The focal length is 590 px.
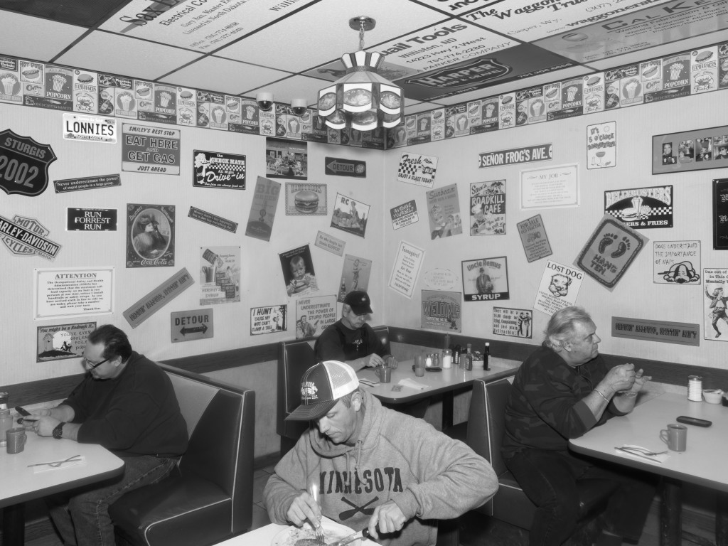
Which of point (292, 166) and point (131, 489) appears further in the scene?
point (292, 166)

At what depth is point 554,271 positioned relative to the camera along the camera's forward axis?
13.9 feet

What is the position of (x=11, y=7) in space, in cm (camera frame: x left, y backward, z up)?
(160, -267, 120)

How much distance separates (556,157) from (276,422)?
2933 mm

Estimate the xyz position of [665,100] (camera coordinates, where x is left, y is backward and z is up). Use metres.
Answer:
(-1.85, -3.62, 1.06)

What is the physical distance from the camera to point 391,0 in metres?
2.66

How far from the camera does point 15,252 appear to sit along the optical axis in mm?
3461

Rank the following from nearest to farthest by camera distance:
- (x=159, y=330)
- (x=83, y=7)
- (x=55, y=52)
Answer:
(x=83, y=7)
(x=55, y=52)
(x=159, y=330)

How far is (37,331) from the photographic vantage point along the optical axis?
3.54 meters

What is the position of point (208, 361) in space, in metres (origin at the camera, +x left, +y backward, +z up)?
(1.12, -4.28, -0.64)

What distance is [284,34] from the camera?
3.12 metres

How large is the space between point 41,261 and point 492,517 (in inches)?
118

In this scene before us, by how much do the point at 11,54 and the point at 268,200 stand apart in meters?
1.91

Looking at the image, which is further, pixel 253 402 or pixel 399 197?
pixel 399 197

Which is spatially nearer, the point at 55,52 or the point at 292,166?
the point at 55,52

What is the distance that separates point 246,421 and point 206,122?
2.27m

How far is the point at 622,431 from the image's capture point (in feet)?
9.23

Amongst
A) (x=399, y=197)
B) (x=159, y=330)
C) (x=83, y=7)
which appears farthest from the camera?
(x=399, y=197)

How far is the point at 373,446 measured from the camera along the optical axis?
2012mm

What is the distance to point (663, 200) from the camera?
145 inches

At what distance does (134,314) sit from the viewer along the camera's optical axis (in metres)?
3.94

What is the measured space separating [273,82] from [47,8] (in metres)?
1.57

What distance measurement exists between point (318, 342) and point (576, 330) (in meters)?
2.00
